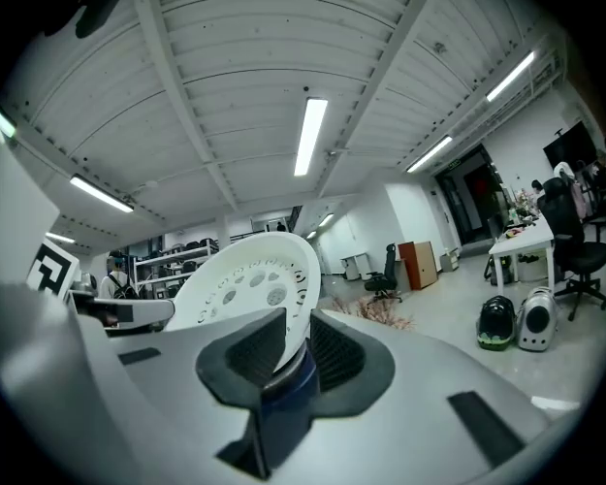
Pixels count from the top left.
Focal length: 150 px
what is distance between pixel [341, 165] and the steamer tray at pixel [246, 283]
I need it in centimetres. 313 centimetres
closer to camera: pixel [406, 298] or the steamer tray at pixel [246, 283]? Looks like the steamer tray at pixel [246, 283].
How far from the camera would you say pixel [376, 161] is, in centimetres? About 277 centimetres.
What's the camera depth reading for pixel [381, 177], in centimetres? Looks like 295 centimetres.
